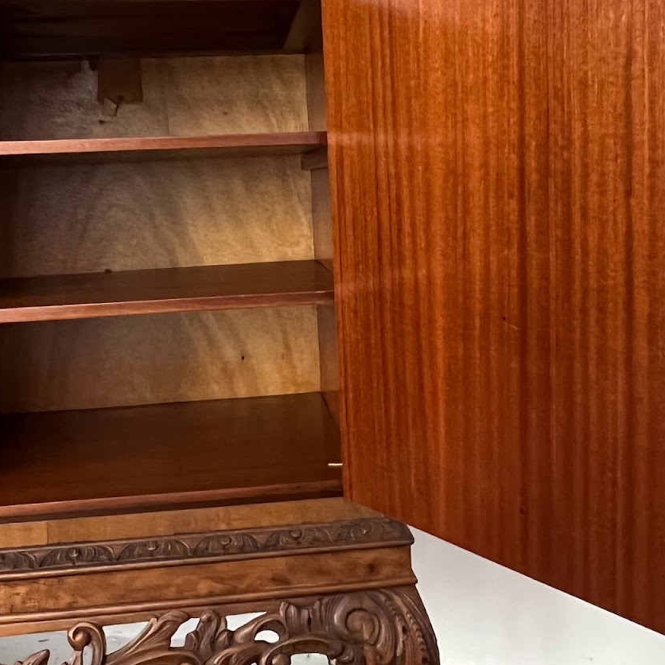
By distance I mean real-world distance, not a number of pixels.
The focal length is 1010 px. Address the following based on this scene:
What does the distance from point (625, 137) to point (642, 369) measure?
18 centimetres

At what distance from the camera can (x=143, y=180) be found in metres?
1.60

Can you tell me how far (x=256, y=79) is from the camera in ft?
5.18

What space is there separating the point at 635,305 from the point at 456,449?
0.88ft

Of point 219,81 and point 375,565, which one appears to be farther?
point 219,81

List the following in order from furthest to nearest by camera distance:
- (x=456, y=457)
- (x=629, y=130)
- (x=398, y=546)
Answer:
1. (x=398, y=546)
2. (x=456, y=457)
3. (x=629, y=130)

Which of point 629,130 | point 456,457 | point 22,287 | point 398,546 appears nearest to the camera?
point 629,130

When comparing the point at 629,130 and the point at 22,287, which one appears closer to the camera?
the point at 629,130

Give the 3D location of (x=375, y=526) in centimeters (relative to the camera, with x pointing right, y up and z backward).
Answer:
(5, -22, -116)

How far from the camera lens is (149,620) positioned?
1.16 m

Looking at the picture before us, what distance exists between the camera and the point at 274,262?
5.30 ft

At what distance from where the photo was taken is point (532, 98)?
828 mm

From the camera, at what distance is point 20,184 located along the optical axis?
1.58 metres

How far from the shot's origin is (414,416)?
1.02m

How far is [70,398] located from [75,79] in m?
0.50

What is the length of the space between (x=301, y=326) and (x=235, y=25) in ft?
1.70

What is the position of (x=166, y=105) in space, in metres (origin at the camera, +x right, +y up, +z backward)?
(-0.26, 0.36, -1.58)

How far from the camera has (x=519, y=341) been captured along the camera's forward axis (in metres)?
0.88

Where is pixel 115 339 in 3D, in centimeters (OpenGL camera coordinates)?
(-35, -1, -163)

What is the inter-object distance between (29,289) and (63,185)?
313 mm

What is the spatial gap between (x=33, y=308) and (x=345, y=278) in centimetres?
33

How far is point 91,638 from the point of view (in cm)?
115

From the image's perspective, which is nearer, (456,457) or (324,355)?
(456,457)
